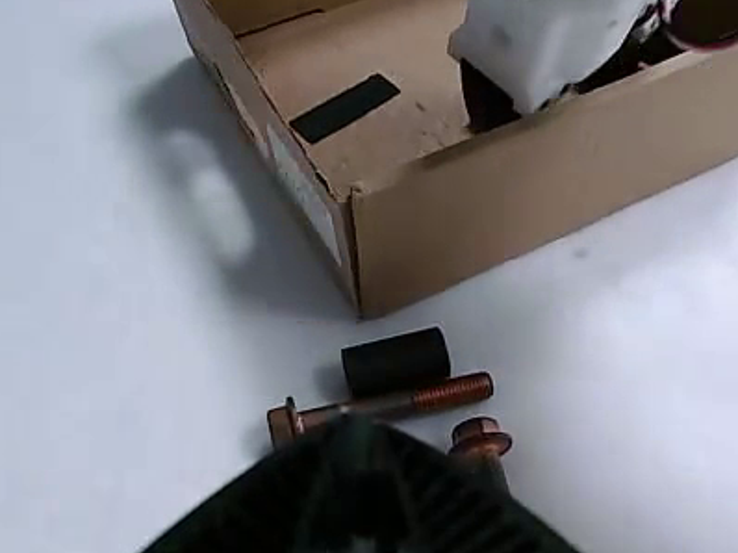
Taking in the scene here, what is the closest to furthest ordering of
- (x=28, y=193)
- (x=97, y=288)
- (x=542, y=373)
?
(x=542, y=373), (x=97, y=288), (x=28, y=193)

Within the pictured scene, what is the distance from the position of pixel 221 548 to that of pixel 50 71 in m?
0.349

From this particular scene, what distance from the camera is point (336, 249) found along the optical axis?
0.282 m

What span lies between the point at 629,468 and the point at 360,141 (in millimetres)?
176

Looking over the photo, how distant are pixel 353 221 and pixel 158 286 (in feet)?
0.305

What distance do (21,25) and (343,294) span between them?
240 mm

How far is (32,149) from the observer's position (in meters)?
0.368

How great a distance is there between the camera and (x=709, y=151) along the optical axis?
330 mm

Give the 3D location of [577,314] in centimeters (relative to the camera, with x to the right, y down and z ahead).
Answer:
(7.5, 1.4, 29.7)

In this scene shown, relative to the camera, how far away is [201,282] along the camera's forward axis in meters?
0.315

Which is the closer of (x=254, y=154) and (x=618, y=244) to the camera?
(x=618, y=244)

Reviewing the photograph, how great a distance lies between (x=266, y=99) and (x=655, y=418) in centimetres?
16.6

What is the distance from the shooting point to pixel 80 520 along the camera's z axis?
0.257m

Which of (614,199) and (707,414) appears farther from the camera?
(614,199)

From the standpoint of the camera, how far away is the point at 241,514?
0.359 feet

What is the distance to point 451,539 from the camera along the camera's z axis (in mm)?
103

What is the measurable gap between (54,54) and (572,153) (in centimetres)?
25.6

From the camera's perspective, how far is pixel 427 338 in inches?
10.78

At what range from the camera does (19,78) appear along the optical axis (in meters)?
0.400

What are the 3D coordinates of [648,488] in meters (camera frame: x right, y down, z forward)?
(0.086, 0.066, 0.253)

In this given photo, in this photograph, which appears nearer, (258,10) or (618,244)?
(618,244)

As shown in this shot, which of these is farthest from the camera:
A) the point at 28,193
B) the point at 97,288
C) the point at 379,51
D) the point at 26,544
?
the point at 379,51

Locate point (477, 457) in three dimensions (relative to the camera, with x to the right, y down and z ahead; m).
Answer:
(0.033, 0.055, 0.250)
